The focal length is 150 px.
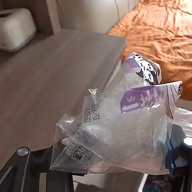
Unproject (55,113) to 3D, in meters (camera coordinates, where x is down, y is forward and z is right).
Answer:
(0.029, 0.247, -0.067)

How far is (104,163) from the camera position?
66 millimetres

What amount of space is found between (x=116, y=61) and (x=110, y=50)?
38 millimetres

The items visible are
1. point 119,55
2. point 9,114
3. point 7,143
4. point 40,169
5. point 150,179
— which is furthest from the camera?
point 150,179

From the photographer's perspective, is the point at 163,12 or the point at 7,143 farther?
the point at 163,12

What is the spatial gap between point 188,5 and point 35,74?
1.474 meters

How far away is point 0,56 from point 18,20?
0.123 metres

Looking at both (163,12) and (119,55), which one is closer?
(119,55)

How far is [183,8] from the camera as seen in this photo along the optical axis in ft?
3.382

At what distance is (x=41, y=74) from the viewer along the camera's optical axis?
30.9cm

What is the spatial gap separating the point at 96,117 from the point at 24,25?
1.303 feet

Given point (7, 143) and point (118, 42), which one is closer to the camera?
point (7, 143)

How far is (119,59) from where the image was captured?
314mm

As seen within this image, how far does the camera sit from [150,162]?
6.9cm

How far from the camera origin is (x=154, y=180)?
74.5 cm

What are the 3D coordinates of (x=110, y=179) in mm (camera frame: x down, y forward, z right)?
(527, 861, 68)

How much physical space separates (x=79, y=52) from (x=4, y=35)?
211mm

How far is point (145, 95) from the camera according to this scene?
0.067 metres

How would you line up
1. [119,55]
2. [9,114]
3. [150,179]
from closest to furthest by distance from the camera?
[9,114], [119,55], [150,179]

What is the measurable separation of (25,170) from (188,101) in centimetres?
73.5

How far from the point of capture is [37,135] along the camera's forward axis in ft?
0.742

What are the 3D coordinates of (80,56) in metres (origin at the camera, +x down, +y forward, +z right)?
(-0.085, 0.327, -0.036)

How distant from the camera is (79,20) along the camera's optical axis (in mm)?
589
